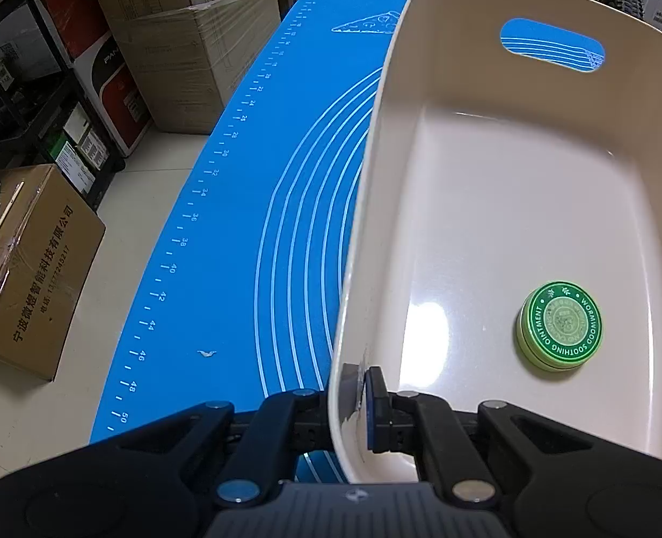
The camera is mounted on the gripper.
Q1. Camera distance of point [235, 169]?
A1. 28.0 cm

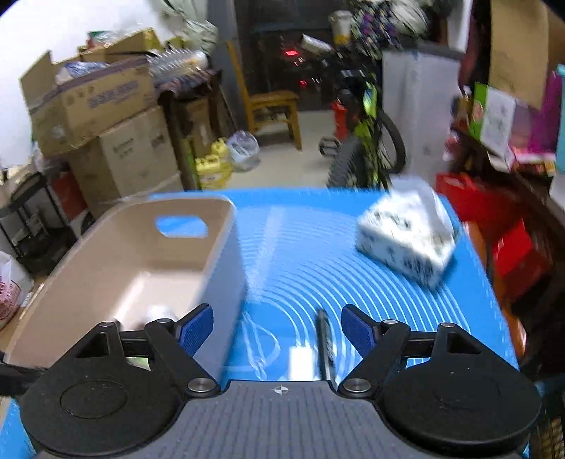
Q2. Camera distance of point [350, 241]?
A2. 39.8 cm

